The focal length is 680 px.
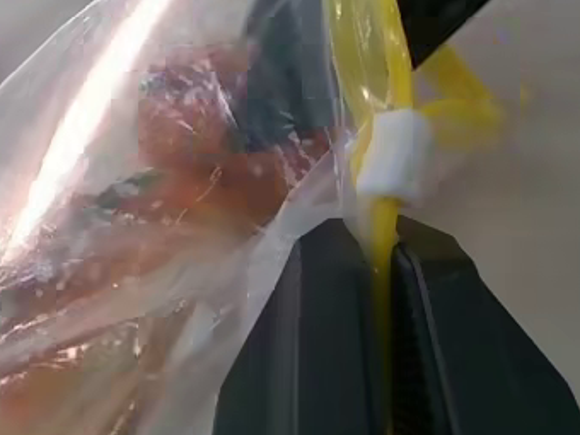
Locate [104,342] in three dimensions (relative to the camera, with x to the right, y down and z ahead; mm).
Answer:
(-36, 24, 132)

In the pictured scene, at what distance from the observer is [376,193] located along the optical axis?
88 mm

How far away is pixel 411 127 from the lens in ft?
0.297

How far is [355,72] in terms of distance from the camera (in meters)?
0.100

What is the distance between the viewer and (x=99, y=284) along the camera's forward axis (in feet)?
0.465

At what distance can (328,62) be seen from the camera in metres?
0.106

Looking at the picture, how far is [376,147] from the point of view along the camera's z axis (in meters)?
0.091

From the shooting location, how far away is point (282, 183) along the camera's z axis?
0.133 metres

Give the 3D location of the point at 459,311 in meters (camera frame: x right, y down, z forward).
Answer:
(0.017, 0.010, 0.070)

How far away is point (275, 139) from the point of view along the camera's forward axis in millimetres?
133

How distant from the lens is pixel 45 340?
136 mm
